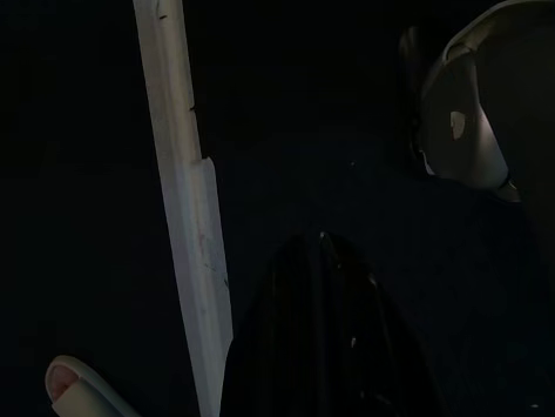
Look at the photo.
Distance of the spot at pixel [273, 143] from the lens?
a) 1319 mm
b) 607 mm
b)
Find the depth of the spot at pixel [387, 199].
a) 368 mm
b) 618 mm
b)
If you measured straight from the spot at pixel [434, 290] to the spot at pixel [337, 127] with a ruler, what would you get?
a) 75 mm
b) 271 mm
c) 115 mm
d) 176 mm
b)
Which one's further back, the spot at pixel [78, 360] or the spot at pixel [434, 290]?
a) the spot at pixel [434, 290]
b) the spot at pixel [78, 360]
b)
